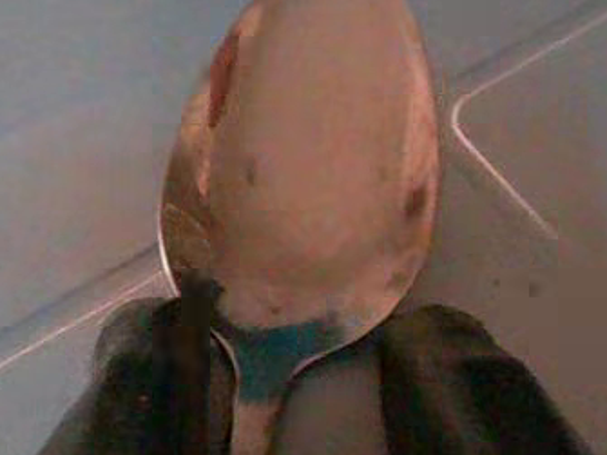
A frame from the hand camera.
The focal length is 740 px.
Work out whether pixel x=328, y=428 or pixel x=484, y=171 is the more distant one. Reply in plain English.
Pixel x=484, y=171, it's more distant.
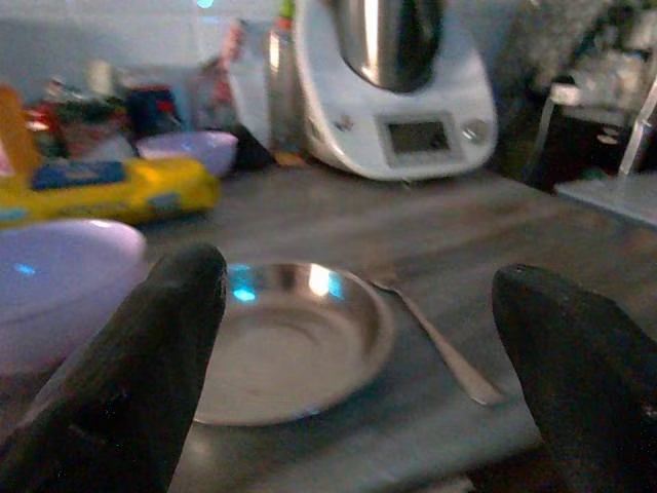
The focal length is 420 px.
Work out whether pixel x=600, y=420 or pixel x=526, y=359 is the more distant one. Reply in plain English.
Pixel x=526, y=359, it's more distant.
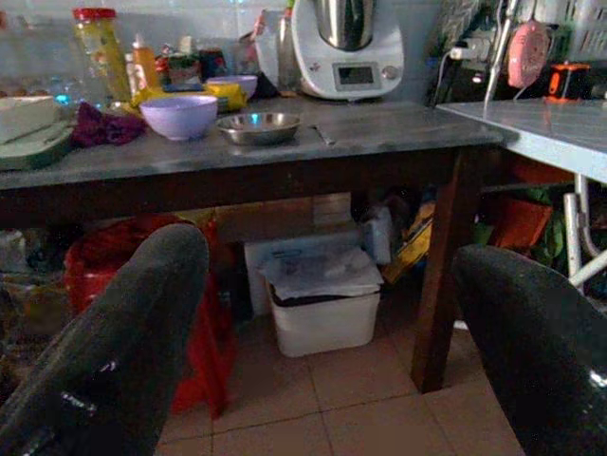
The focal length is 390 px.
Work out whether pixel x=174, y=177 or pixel x=177, y=370 is the more distant one. Reply in plain English.
Pixel x=174, y=177, it's more distant.
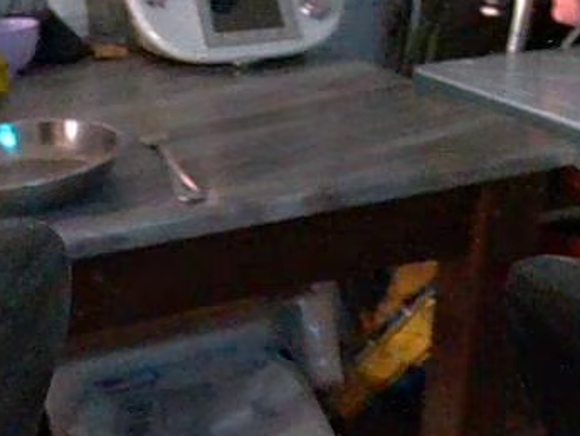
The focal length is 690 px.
Work out whether pixel x=352, y=179 or pixel x=69, y=44 is the more distant one. Reply in plain English.
Pixel x=69, y=44, it's more distant.
